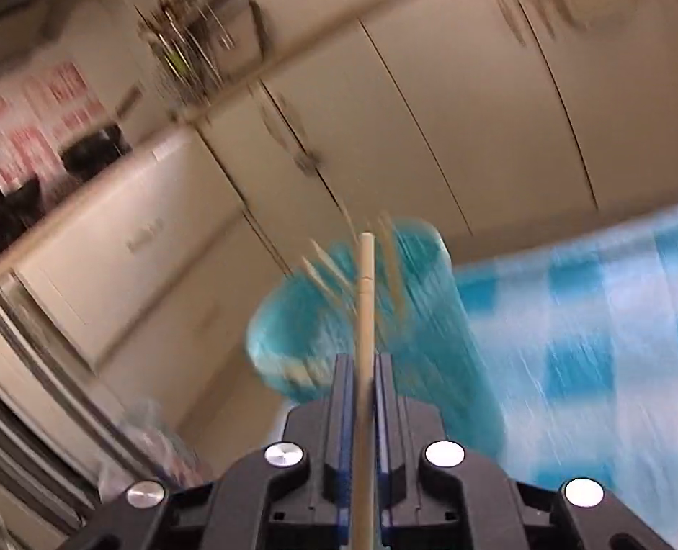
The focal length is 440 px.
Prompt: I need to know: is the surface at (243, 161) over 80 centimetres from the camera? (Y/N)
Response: Y.

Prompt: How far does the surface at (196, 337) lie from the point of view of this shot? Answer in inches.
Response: 52.5 inches.

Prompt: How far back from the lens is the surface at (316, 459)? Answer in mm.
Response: 82 millimetres.

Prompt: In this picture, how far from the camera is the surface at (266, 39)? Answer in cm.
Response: 161.1 centimetres.

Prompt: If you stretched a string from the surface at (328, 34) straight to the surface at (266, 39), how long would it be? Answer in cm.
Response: 75.1 centimetres.

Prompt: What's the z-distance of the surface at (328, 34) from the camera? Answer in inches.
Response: 39.5 inches.

